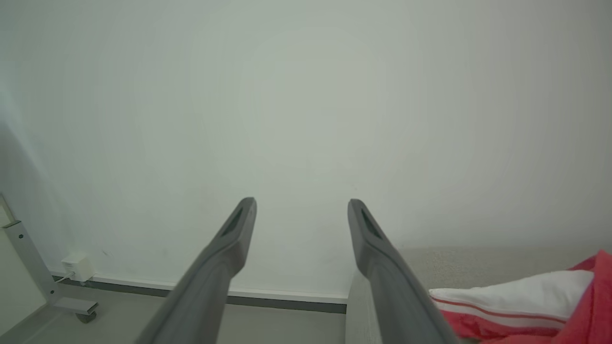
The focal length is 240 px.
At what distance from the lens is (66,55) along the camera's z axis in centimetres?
57.9

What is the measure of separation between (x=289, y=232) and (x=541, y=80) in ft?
2.160

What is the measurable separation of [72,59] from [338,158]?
0.755 metres

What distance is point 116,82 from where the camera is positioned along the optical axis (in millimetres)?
585

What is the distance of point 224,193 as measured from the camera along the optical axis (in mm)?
651

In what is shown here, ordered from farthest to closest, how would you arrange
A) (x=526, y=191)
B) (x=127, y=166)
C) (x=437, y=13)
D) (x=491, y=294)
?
(x=127, y=166), (x=526, y=191), (x=437, y=13), (x=491, y=294)

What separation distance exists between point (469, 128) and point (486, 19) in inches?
7.95

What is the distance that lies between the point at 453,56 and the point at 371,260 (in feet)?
1.752

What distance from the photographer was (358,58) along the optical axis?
473 mm

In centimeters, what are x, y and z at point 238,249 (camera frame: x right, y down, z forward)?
(-2.4, 2.1, 8.3)

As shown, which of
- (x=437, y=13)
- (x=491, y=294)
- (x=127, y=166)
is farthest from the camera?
(x=127, y=166)

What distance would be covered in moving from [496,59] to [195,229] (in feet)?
2.807

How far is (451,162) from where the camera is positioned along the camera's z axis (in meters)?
0.516

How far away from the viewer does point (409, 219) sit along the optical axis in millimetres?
585

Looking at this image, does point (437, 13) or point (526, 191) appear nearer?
point (437, 13)

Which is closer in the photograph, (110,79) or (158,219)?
(110,79)

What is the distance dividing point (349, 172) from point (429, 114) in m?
0.211

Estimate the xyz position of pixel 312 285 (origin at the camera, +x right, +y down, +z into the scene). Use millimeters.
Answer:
(22, 296, 722)

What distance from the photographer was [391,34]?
44.7 cm

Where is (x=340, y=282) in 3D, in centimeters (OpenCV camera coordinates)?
(10.6, 27.7, 69.9)

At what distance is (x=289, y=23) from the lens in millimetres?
471

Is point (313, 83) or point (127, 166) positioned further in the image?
point (127, 166)

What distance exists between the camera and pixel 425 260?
0.414 meters
